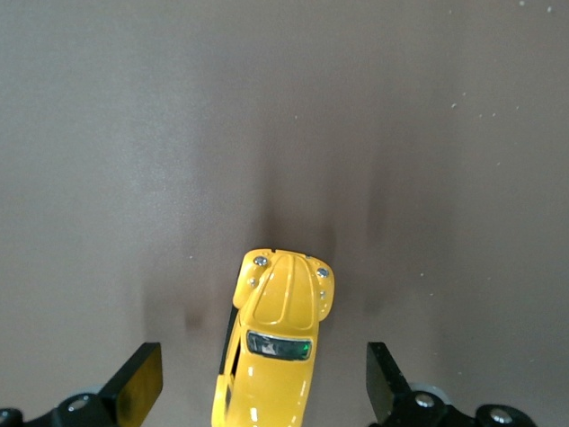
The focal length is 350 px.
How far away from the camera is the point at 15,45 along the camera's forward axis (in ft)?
0.521

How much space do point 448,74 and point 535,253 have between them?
112 millimetres

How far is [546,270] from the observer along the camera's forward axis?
0.196 meters

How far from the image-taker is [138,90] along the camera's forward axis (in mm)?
166

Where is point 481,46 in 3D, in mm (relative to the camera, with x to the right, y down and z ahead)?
(102, -86, 179)

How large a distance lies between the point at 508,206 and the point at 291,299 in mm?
131

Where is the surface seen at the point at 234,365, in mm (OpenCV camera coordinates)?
(-24, 72, 164)

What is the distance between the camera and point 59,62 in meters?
0.161

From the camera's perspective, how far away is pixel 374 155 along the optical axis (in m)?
0.180

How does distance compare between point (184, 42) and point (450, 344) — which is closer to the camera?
point (184, 42)

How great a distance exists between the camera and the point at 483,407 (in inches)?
3.89

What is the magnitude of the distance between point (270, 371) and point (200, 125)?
0.120 meters

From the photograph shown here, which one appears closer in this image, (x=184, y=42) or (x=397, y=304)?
(x=184, y=42)

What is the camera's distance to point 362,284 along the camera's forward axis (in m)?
0.188

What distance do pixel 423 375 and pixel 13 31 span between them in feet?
0.886

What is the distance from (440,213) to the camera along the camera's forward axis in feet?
0.613

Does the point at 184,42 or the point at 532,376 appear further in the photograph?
the point at 532,376
